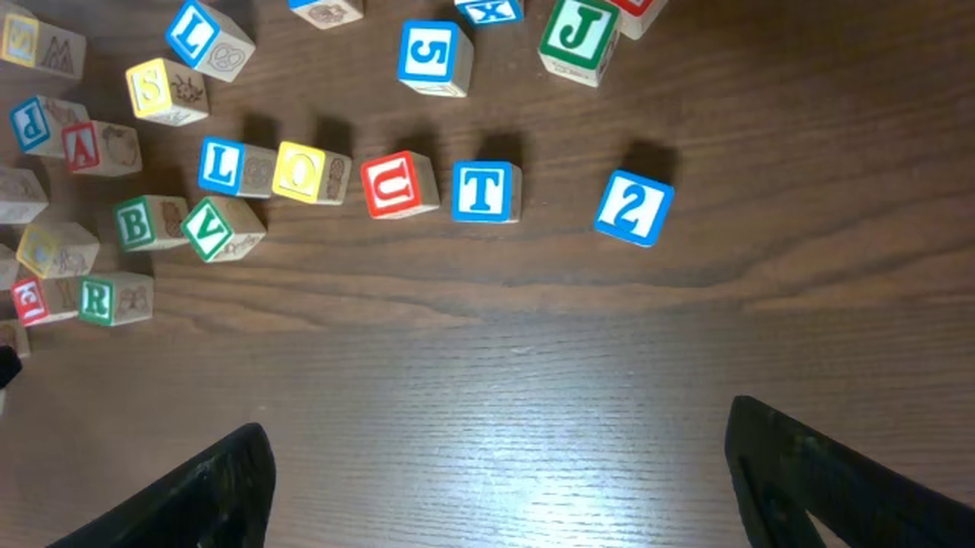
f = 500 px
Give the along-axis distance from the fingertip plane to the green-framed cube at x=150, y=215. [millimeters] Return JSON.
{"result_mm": 220}

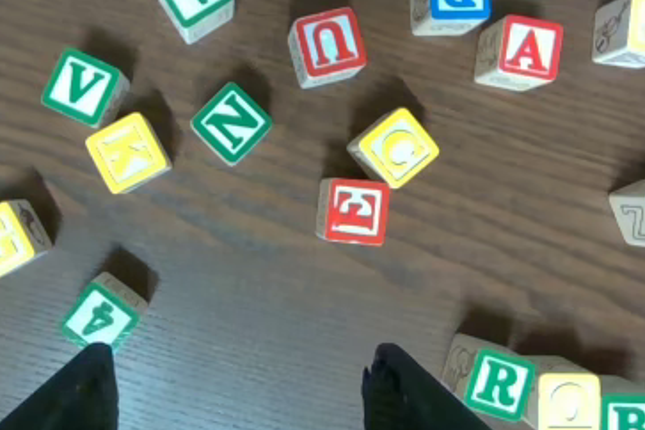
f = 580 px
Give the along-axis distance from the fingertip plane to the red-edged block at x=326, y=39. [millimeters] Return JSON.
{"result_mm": 210}

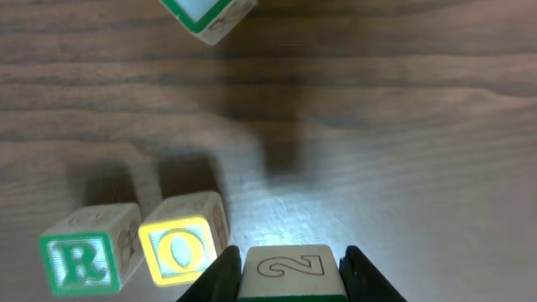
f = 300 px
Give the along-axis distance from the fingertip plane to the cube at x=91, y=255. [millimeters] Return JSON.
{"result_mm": 23}

